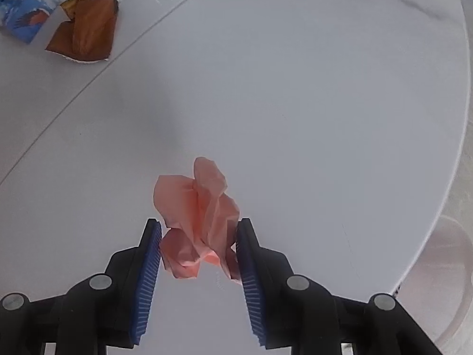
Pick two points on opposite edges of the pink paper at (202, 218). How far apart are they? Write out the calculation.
Physical size: about 3.0 cm
Edge pixels: (163, 218), (238, 218)
Size in pixels = 238 - 163 = 75 px
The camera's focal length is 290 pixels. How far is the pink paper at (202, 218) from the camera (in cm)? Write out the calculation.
Distance from the camera = focal length * physical size / size in pixels = 290 * 3.0 / 75 = 11.6 cm
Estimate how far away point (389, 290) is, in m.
0.141
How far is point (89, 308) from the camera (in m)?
0.066
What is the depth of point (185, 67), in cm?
18.6
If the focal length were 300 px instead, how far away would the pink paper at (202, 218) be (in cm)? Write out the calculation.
Distance from the camera = focal length * physical size / size in pixels = 300 * 3.0 / 75 = 12.0 cm
